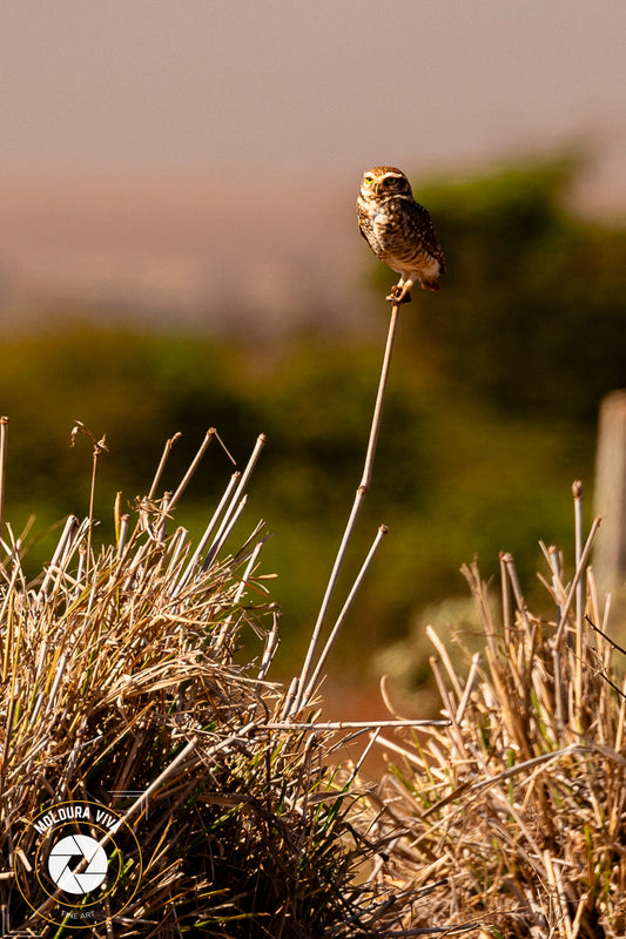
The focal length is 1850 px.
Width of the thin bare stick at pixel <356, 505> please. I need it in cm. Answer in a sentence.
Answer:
From the image, the width of the thin bare stick at pixel <356, 505> is estimated at 1.1 centimeters.
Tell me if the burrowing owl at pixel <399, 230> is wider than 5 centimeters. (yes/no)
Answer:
yes
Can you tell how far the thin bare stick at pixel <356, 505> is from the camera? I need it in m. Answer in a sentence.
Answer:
The distance from the camera to the thin bare stick at pixel <356, 505> is 2.820 meters.
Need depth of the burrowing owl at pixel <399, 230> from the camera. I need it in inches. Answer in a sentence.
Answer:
Seen from the camera, the burrowing owl at pixel <399, 230> lies at a depth of 126.8 inches.
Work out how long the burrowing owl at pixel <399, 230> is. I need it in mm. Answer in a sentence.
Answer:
The length of the burrowing owl at pixel <399, 230> is about 232 millimeters.
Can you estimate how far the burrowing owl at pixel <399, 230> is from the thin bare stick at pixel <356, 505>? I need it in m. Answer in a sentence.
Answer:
The distance from the thin bare stick at pixel <356, 505> to the burrowing owl at pixel <399, 230> is 0.624 meters.
